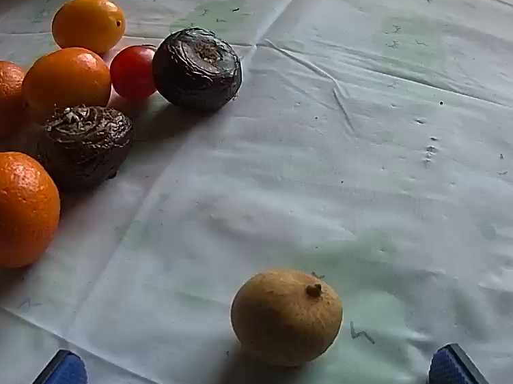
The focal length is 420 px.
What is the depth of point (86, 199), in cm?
15.1
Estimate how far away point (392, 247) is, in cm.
13.4
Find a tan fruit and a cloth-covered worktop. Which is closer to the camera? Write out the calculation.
Tan fruit: pixel (286, 317), depth ≈ 9.9 cm
Cloth-covered worktop: pixel (399, 111), depth ≈ 17.8 cm
Comparison: 9.9 < 17.8
Closer to the camera: tan fruit
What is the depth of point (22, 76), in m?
0.166
